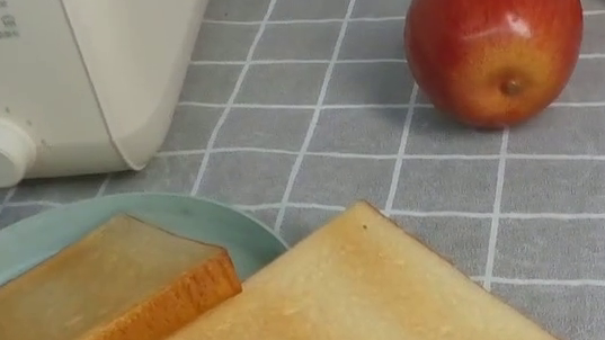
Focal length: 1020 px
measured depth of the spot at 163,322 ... 35.6 cm.
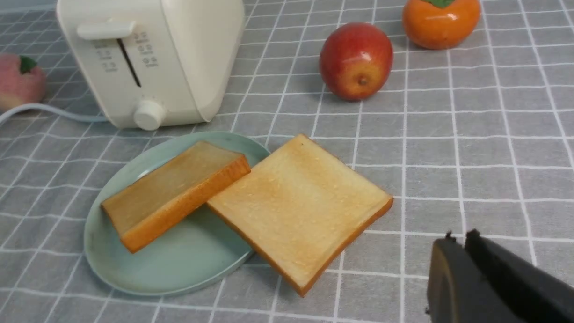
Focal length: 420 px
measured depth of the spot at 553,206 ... 34.5 cm.
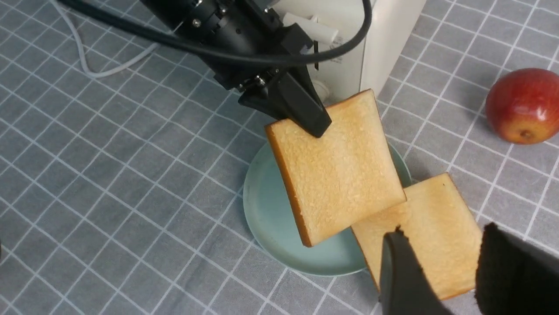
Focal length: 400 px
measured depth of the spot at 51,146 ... 54.5 cm.
